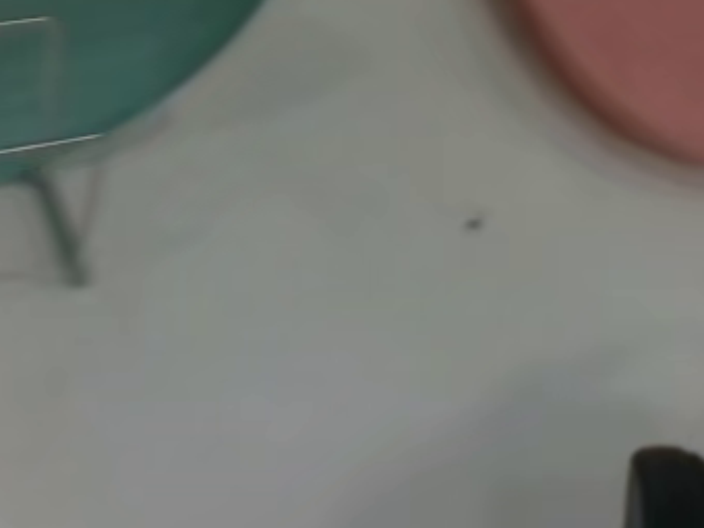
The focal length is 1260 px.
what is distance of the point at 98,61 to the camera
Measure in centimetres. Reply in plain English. Looking through the camera, the point at 98,61 is about 38.2cm away.
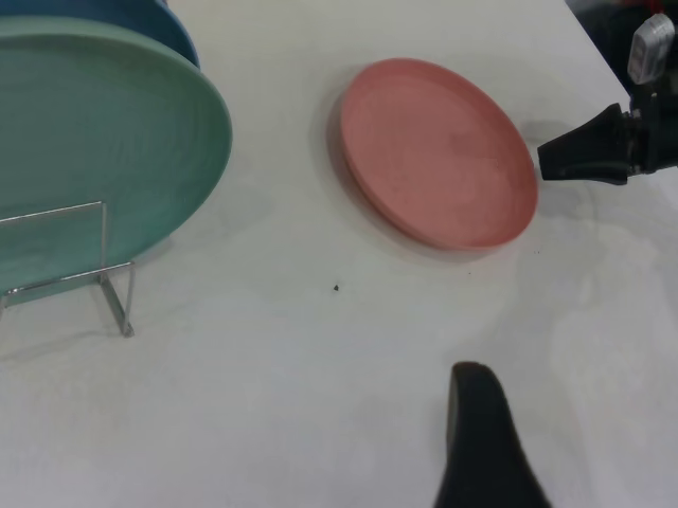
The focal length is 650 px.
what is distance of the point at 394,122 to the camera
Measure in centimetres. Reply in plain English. Looking through the camera, the point at 394,122 is about 58.9cm away.
